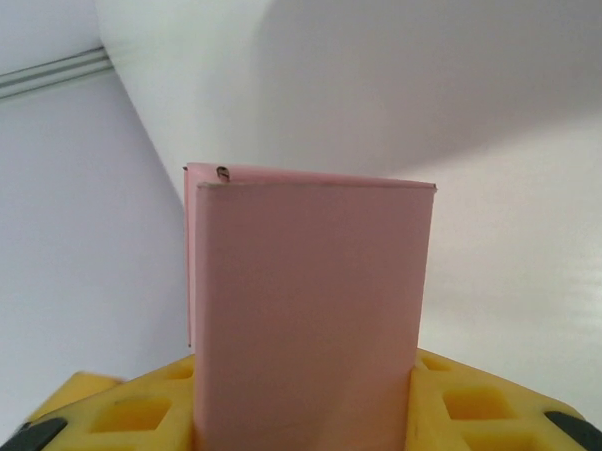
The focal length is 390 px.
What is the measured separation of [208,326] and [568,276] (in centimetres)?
13.3

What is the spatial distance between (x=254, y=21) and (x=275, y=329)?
8.92 inches

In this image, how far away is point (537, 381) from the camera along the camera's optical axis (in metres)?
0.170

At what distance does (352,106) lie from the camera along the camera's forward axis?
196 millimetres

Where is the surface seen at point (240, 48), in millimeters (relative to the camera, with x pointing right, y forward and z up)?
(-42, 268, 123)

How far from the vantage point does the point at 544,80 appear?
0.117m

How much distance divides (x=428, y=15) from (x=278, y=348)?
13.2cm

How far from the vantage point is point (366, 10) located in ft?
0.532

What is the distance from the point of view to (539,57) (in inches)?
4.54

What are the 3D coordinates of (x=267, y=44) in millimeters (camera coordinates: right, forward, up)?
(-21, 238, 111)

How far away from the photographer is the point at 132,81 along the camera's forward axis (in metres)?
0.605

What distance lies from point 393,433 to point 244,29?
0.250 metres

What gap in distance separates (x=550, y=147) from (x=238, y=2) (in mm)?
206

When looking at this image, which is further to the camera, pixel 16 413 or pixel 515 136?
pixel 16 413

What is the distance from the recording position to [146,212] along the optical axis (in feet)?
2.350

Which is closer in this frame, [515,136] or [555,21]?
[555,21]

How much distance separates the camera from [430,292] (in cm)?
20.7

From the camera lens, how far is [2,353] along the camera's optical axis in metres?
0.605

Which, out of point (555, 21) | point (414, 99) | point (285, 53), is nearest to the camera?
point (555, 21)

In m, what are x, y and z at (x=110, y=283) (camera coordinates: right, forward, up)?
(-0.335, 0.680, -0.102)

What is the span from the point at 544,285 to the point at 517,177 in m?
0.043

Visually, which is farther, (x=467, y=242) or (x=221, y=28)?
(x=221, y=28)

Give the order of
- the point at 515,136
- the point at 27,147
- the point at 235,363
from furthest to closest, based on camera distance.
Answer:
1. the point at 27,147
2. the point at 515,136
3. the point at 235,363
